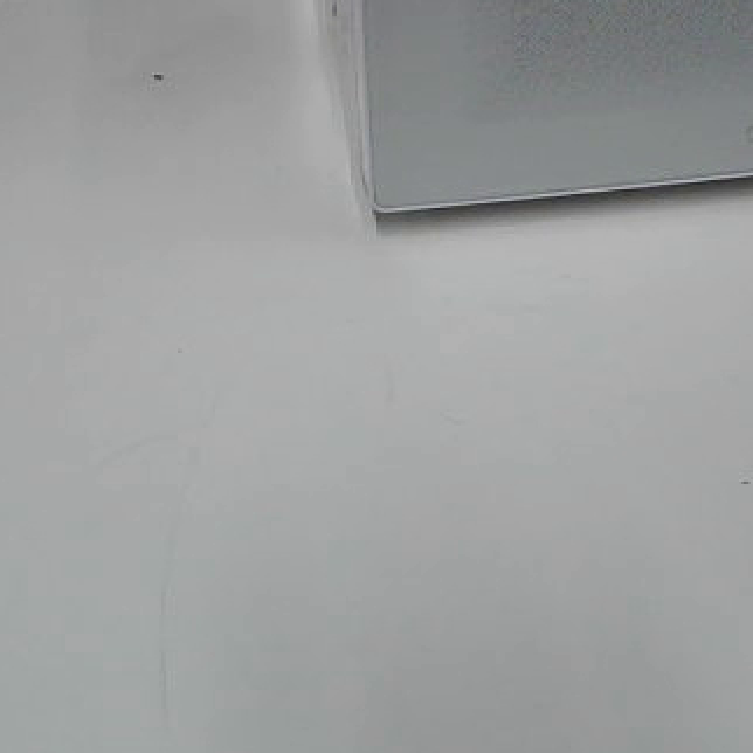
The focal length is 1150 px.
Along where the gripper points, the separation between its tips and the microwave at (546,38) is 0.38 m.
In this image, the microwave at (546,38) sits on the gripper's right.
